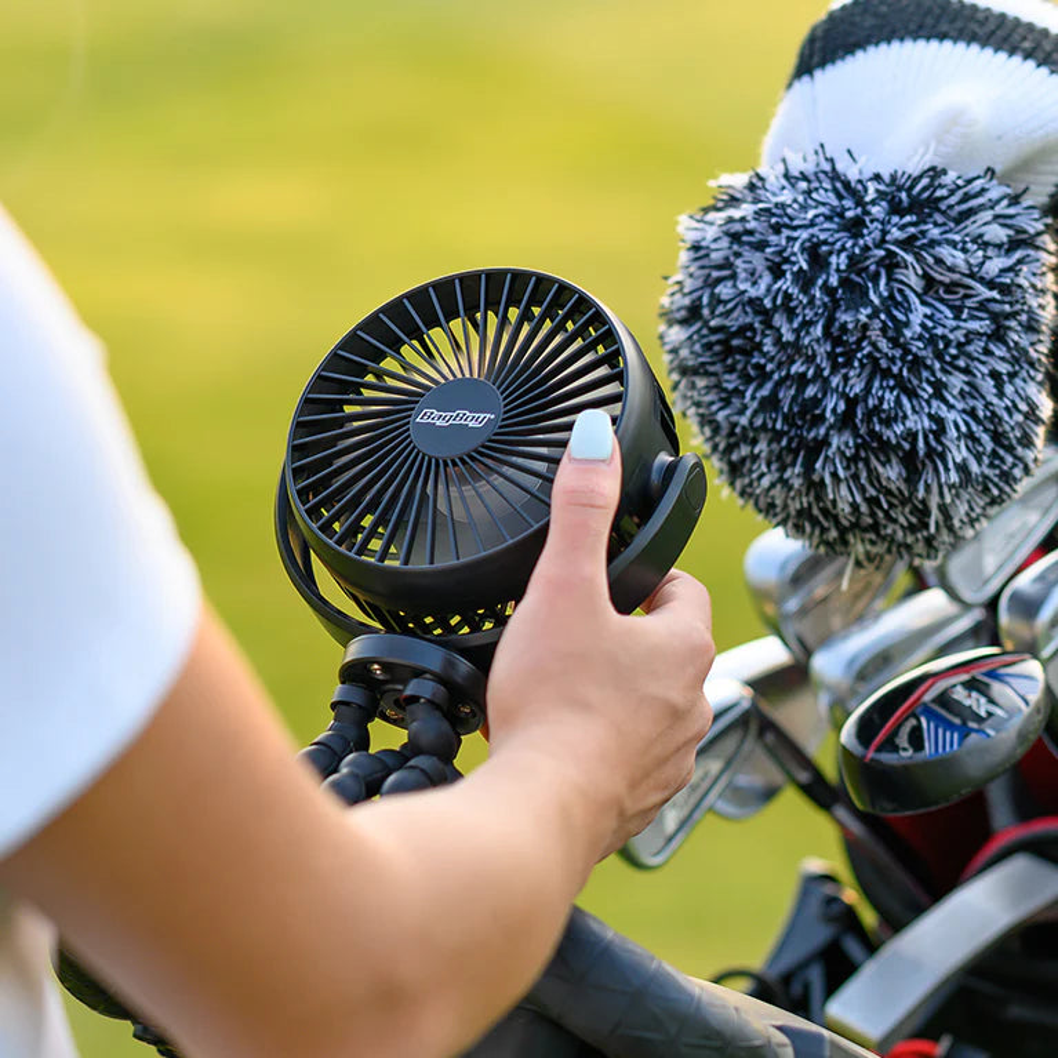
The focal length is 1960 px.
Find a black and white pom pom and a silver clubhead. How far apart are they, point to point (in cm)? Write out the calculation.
Black and white pom pom: pixel (864, 351), depth: about 65.5 cm
Silver clubhead: pixel (735, 746), depth: about 78.0 cm
Difference in the image plane: about 14.9 cm
Depth difference = 78.0 - 65.5 = 12.5 cm
Total distance = sqrt(difference in the image plane^2 + depth difference^2) = sqrt(14.9^2 + 12.5^2) = 19.4 cm
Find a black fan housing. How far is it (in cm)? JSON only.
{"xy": [471, 455], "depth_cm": 55.9}
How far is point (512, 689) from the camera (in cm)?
48.3
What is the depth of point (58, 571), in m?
0.40
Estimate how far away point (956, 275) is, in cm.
65.7
